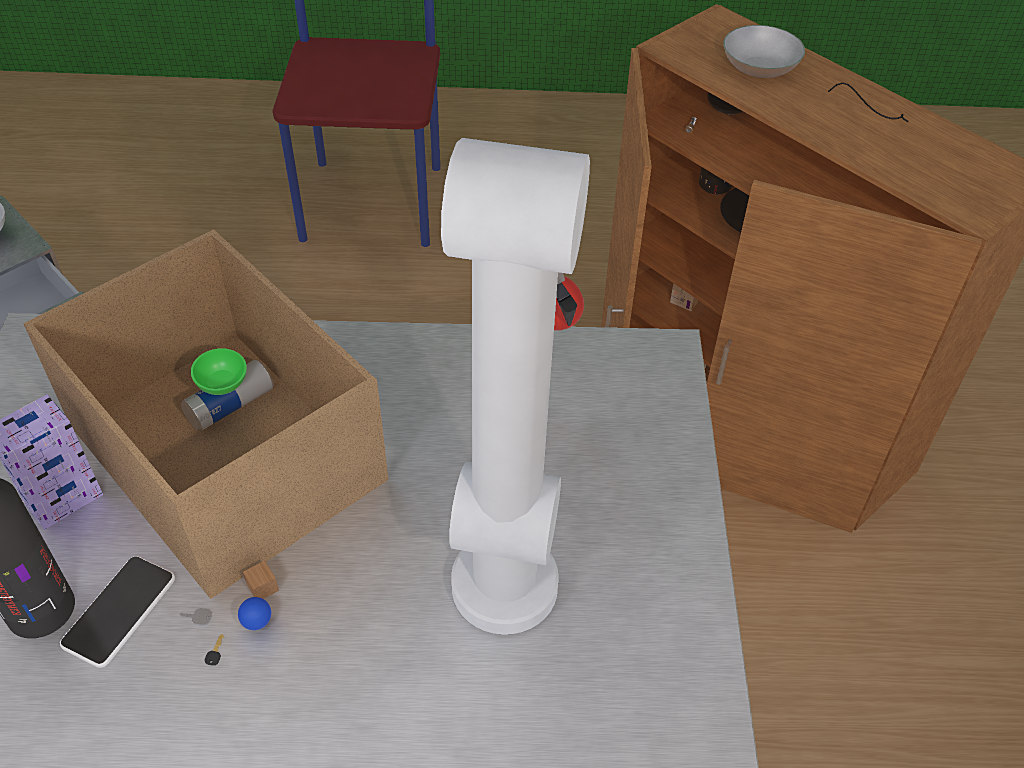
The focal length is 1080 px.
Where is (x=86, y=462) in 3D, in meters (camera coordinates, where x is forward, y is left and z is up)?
(1.492, 0.589, -0.109)

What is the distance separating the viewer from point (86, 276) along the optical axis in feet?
10.529

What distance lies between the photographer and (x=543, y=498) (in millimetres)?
1278

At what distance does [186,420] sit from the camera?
5.390 ft

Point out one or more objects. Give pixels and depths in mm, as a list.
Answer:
- box (46, 461): 1440 mm
- bowl (219, 371): 1632 mm

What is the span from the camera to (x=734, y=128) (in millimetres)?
2481

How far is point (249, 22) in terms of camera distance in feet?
12.266

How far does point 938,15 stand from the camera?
11.858 ft

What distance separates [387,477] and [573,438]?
0.287 metres

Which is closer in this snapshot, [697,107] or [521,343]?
[521,343]

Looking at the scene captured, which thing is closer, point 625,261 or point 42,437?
point 42,437

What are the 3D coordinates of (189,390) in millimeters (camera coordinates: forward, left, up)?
(1683, 504, -10)

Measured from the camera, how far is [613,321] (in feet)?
8.669

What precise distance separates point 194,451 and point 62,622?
0.309 m

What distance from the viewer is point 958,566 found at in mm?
2586

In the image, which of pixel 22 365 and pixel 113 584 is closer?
pixel 113 584

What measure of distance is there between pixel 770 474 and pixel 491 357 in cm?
167.3

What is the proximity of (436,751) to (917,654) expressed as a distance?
1.516 m
